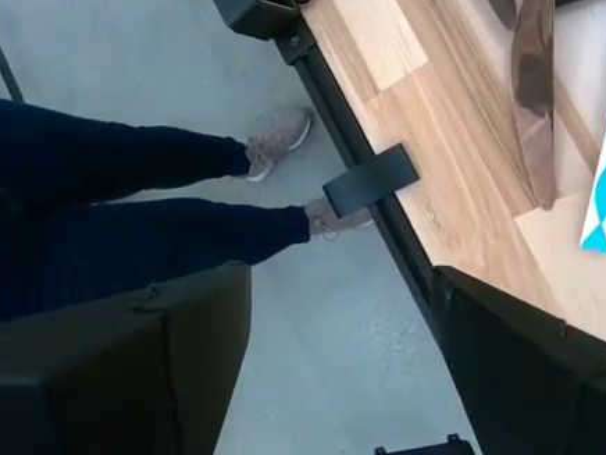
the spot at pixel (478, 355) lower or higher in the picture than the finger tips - lower
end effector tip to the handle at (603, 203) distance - 177 millimeters
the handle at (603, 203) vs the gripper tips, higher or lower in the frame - higher
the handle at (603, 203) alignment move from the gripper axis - right by 137 millimeters / down by 21 millimeters
